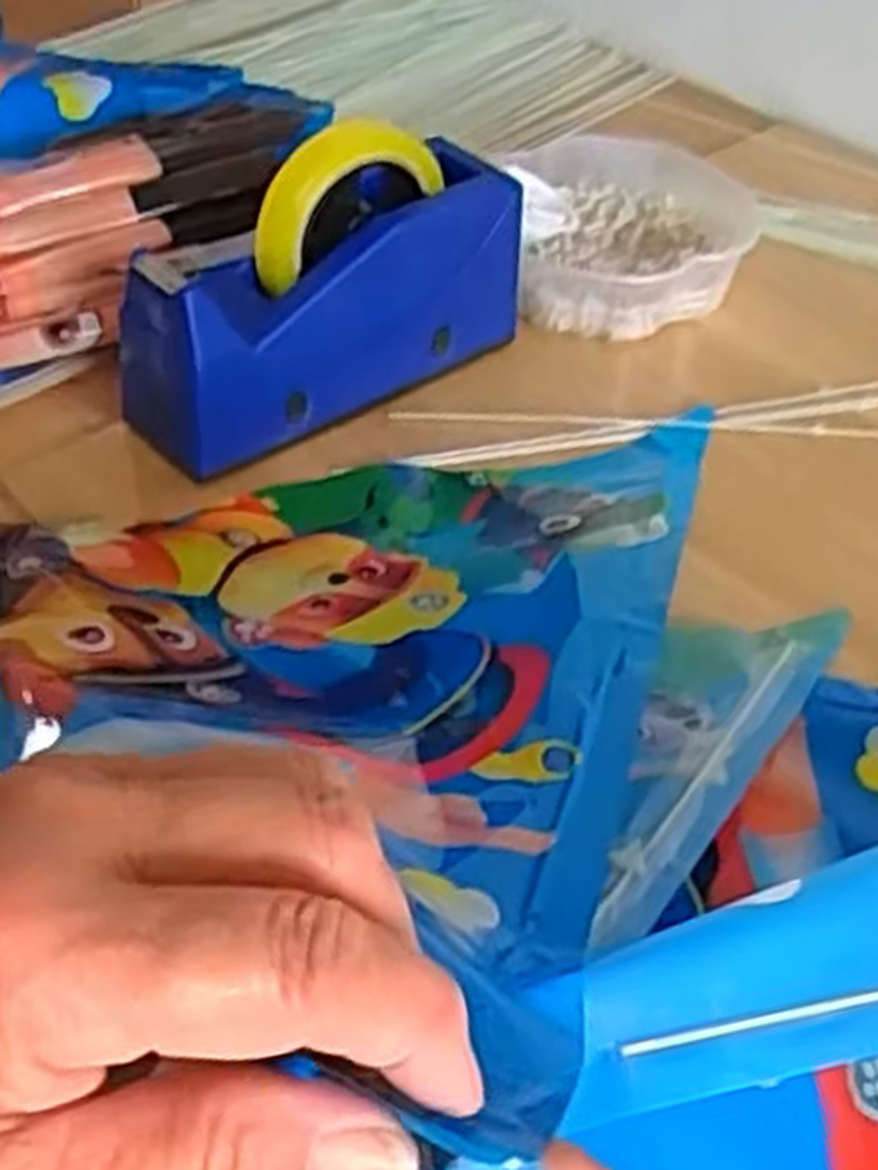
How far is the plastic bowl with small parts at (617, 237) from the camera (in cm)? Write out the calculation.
Edges: (523, 230), (760, 230)
Actual span ≈ 13.4 cm
Span in the image = 760 - 523 = 237 px
Focal length ≈ 1360 px
Depth = focal length * actual span / span in the image = 1360 * 13.4 / 237 = 76.9 cm
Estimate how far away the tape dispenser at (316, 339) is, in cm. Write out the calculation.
Edges: (119, 375), (521, 187)
Actual span ≈ 21.1 cm
Span in the image = sqrt((521 - 119)^2 + (375 - 187)^2) = 444 px
Depth = focal length * actual span / span in the image = 1360 * 21.1 / 444 = 64.6 cm
